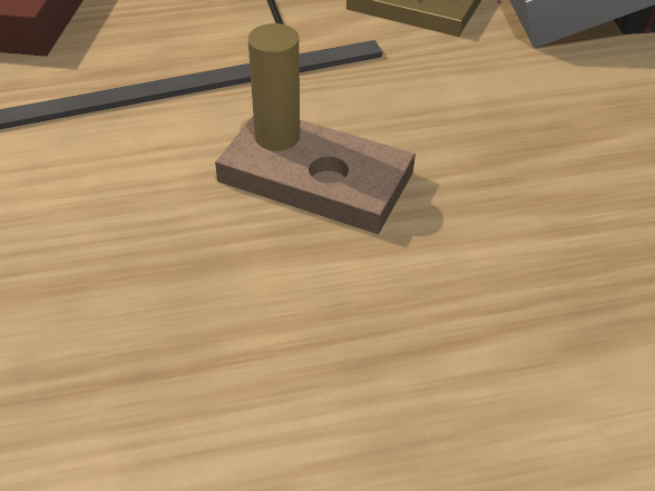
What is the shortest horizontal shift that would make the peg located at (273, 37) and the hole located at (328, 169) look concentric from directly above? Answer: 3.6 cm
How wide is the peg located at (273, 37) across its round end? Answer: 2.3 cm
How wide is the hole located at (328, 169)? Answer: 2.0 cm
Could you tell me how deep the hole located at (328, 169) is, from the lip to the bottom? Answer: 1.0 cm
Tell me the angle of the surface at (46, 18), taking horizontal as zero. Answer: 90 deg
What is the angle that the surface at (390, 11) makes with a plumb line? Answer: 0 deg
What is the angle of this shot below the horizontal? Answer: 48 deg
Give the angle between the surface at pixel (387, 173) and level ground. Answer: 0 deg
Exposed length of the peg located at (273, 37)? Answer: 5.8 cm
